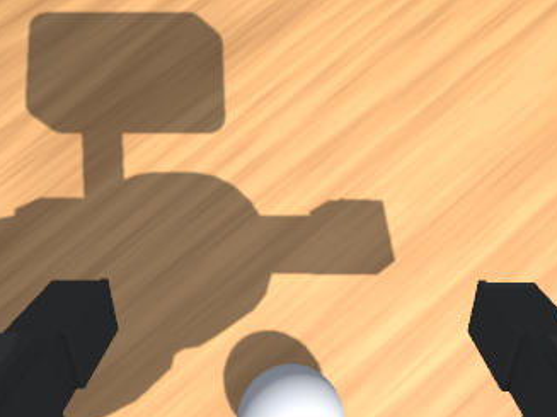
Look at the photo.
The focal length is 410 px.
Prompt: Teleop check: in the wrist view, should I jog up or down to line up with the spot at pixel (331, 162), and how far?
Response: 0.008 m up

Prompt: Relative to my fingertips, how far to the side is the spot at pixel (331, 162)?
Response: 0.016 m to the right

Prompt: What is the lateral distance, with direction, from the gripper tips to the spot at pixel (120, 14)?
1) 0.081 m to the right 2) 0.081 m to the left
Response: 2

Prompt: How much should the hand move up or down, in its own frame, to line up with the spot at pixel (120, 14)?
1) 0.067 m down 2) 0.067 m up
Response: 2

